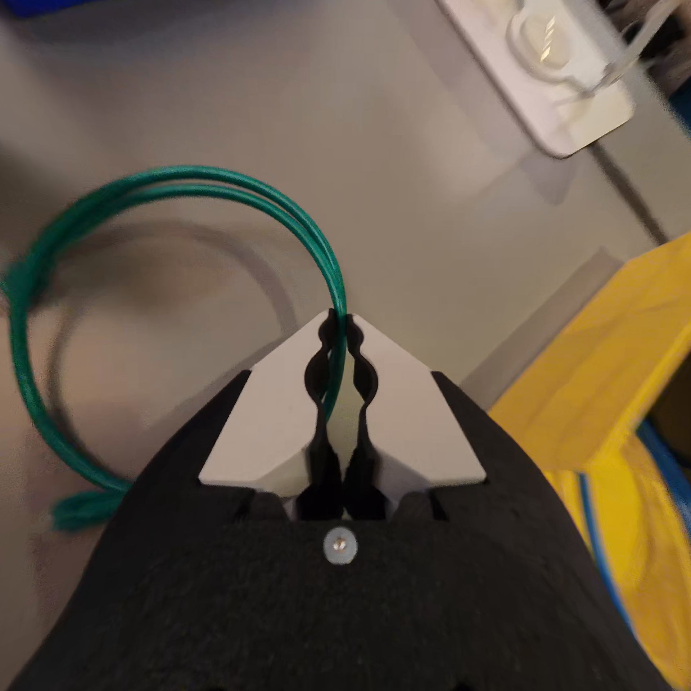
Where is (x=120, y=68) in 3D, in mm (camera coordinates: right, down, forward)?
(-153, -188, 197)

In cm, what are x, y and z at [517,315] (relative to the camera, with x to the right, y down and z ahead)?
(14.4, -2.5, 24.3)

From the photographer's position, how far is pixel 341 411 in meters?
0.192

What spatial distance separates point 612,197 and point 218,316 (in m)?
0.399

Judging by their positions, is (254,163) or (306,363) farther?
(254,163)

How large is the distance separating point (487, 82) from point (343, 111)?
0.165 metres

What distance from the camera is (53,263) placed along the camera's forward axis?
166 mm

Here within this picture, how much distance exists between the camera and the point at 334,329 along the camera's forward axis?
0.140 m

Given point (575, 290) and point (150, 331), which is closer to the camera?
point (150, 331)

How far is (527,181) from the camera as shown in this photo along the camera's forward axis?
0.902ft

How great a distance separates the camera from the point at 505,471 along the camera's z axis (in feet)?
0.214

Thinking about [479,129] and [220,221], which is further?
[479,129]

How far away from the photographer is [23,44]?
184mm

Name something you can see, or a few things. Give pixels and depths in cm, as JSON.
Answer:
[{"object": "grey table", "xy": [336, 112], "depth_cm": 23.5}, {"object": "bin", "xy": [598, 374], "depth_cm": 15.8}]

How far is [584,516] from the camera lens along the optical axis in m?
0.150

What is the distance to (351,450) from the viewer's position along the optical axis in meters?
0.189

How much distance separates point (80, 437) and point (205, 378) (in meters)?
0.067

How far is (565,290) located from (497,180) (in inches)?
4.63
